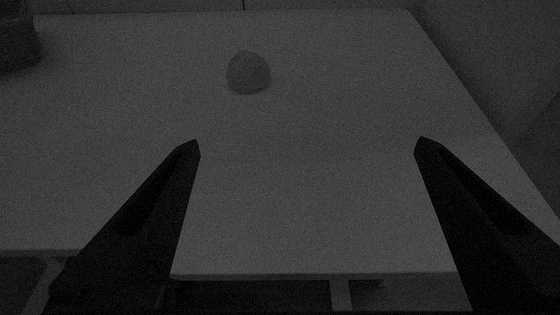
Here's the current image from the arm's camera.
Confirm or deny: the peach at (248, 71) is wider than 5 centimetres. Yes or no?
Yes
